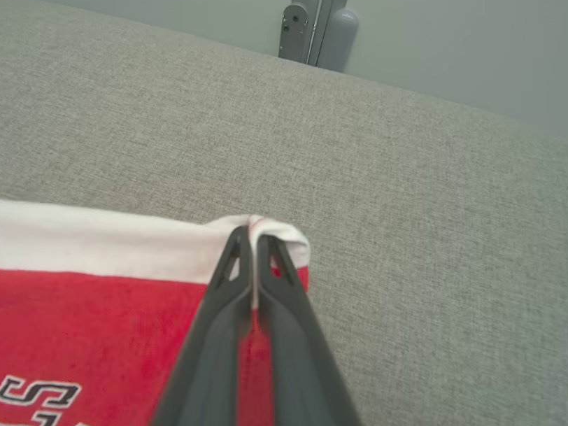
How far does the spot at 453,199 lie from the point of view of this shot?
Answer: From the lens, the spot at 453,199 is about 208 mm away.
Which has the larger distance to the camera, the spot at 395,175 or the spot at 426,60?
Answer: When the spot at 395,175 and the spot at 426,60 are compared by camera distance, the farther is the spot at 426,60.
Checking: how far is the spot at 510,57 from my camera right now?
Answer: The camera depth at the spot at 510,57 is 472 mm.
The grey post located at 310,10 and the spot at 183,83: which one is nearer to the camera?
Answer: Looking at the grey post located at 310,10 and the spot at 183,83, what sits nearer the lens is the spot at 183,83.
What's the camera depth reading for the spot at 516,418?
Answer: The picture puts the spot at 516,418 at a depth of 160 mm.
How far from the camera would you say the spot at 480,53 is?
Answer: Seen from the camera, the spot at 480,53 lies at a depth of 479 mm.
What's the length of the vector from the spot at 480,53 to the grey post located at 310,10?
Answer: The segment joining the spot at 480,53 and the grey post located at 310,10 has a length of 233 mm.
how far between the spot at 516,418 and the spot at 395,175
Answer: The segment joining the spot at 516,418 and the spot at 395,175 has a length of 127 mm.
